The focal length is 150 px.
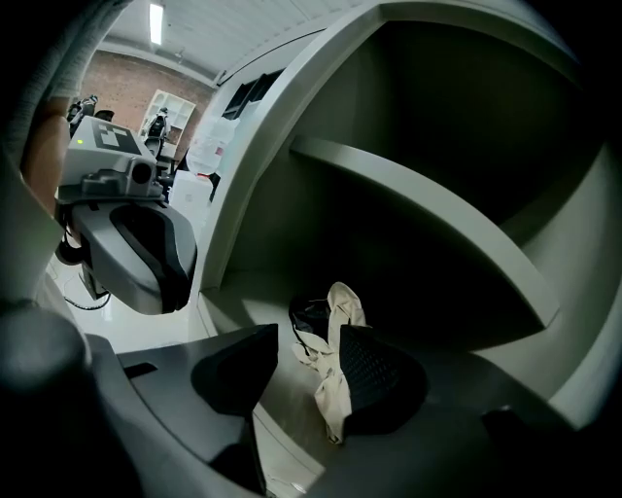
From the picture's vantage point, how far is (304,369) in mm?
132

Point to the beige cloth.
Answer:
(330, 374)

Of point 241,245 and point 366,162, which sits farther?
point 241,245

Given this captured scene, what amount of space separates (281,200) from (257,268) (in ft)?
0.374

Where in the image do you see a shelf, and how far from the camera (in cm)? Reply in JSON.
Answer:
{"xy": [418, 184], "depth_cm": 8.0}

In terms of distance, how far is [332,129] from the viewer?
16.1 cm

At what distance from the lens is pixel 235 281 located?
18.6 cm

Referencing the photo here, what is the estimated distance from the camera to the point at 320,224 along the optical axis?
0.266 meters

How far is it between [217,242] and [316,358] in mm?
154

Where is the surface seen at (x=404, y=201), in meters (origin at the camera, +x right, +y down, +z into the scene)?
(0.070, -0.037, 0.096)

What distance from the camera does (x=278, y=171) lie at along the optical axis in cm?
15.6

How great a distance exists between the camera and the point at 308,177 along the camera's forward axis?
18.7 cm

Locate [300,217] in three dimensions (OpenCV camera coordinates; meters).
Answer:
(-0.015, -0.053, 0.224)

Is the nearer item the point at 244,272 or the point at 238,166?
the point at 238,166

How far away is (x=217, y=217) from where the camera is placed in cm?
11.7

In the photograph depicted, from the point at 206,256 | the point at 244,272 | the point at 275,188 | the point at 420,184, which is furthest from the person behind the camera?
the point at 244,272

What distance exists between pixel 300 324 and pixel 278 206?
0.490 feet

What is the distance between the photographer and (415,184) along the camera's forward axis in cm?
8.1

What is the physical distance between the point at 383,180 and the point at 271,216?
14.0cm
